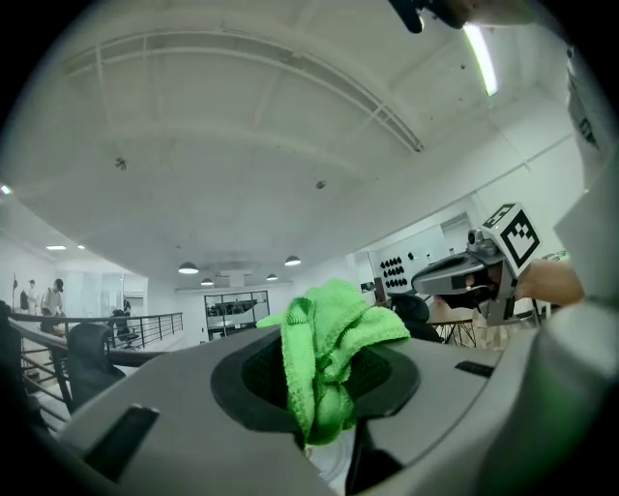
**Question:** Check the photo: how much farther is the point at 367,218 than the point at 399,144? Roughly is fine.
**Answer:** 4 feet.

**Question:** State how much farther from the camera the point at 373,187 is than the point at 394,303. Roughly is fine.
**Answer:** 8 feet.

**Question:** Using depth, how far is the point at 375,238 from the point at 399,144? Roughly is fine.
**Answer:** 7 feet.

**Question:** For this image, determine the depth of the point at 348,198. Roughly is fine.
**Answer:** 13 feet.

